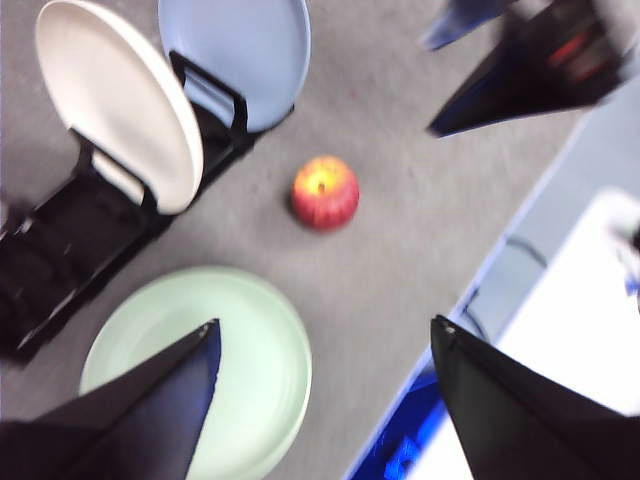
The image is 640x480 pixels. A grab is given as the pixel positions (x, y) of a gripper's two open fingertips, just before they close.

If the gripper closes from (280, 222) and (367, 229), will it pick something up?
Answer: No

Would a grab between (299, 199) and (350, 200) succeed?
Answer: No

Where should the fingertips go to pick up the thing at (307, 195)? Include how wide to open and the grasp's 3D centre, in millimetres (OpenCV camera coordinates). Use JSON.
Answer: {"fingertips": [[282, 196], [368, 202]], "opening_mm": 90, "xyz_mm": [-2, -43, 476]}

